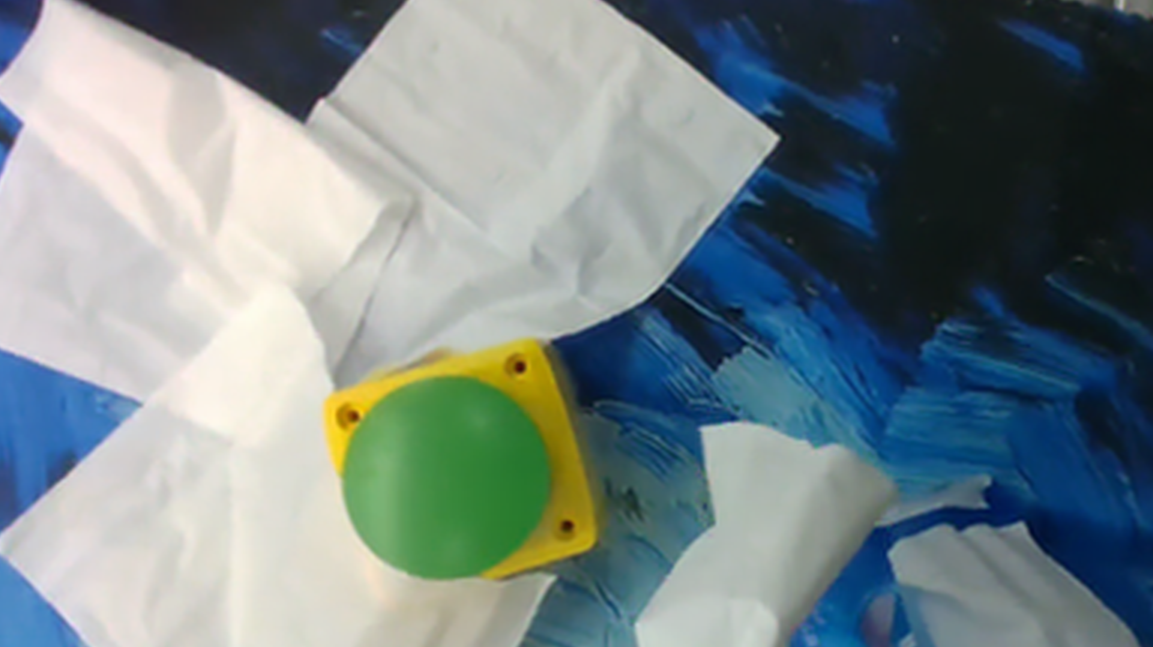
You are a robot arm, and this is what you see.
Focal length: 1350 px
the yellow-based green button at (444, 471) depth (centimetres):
39
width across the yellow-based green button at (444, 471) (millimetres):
59
